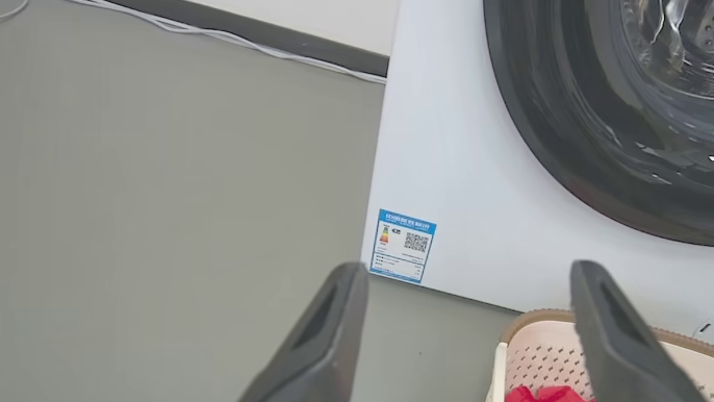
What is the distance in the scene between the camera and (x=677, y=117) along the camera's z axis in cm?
44.1

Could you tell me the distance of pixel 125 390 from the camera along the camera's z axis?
58.4 centimetres

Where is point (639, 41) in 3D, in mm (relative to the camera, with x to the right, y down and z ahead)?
(251, -147, 427)

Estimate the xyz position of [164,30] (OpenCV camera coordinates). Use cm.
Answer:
(-38.8, -35.3, 120.7)

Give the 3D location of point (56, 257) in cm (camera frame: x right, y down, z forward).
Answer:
(-35.9, 7.2, 71.1)

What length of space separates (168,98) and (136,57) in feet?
0.497

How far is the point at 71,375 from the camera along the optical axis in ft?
1.945

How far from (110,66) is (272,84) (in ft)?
0.912

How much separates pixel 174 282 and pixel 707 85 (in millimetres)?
646

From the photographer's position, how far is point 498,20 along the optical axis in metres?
0.415

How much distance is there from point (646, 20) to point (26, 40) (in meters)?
1.084

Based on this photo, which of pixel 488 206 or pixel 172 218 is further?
pixel 172 218

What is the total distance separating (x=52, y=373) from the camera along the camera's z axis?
0.593 m

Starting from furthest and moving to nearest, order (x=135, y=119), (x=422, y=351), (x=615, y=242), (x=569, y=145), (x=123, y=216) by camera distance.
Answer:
1. (x=135, y=119)
2. (x=123, y=216)
3. (x=422, y=351)
4. (x=615, y=242)
5. (x=569, y=145)

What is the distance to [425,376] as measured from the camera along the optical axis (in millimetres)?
607

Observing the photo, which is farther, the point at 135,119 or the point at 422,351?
the point at 135,119

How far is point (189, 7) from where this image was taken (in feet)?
4.189

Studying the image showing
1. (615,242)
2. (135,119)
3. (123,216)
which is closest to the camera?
(615,242)

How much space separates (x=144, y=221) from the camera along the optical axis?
0.772m

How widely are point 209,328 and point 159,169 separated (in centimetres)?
31.4

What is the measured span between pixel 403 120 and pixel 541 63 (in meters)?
0.157

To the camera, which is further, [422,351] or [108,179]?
[108,179]

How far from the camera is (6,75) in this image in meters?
0.994
